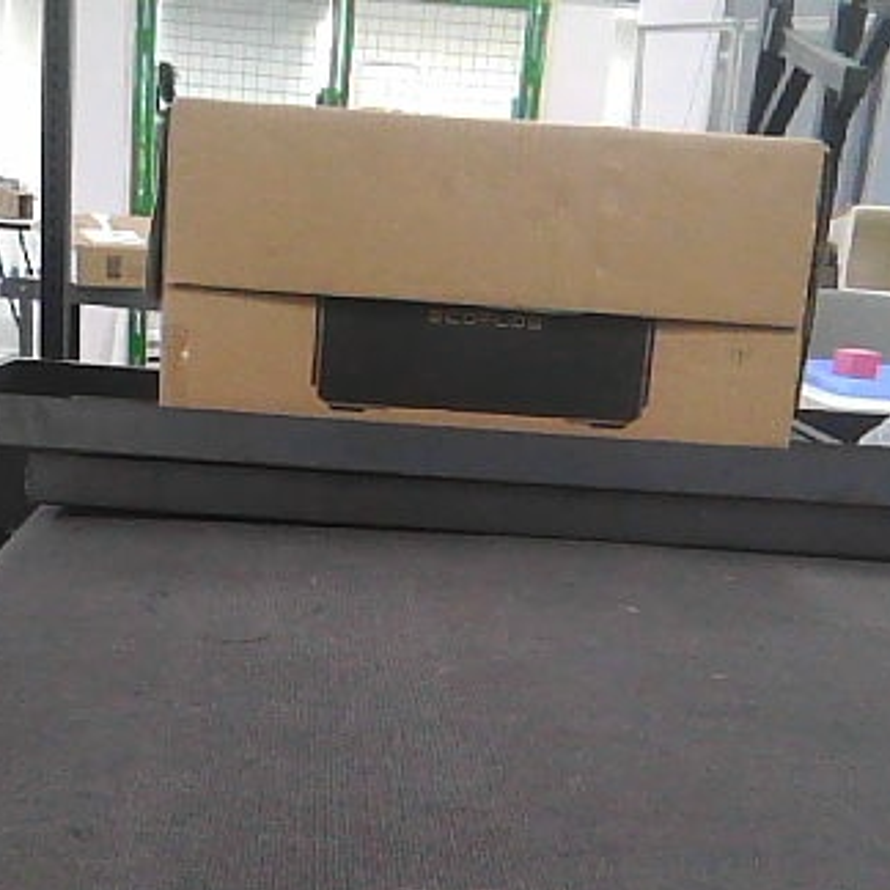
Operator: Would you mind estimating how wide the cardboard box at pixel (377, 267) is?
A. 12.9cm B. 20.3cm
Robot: B. 20.3cm
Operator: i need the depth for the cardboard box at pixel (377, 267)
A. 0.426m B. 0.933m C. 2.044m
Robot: B. 0.933m
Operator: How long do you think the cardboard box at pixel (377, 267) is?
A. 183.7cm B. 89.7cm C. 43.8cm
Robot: C. 43.8cm
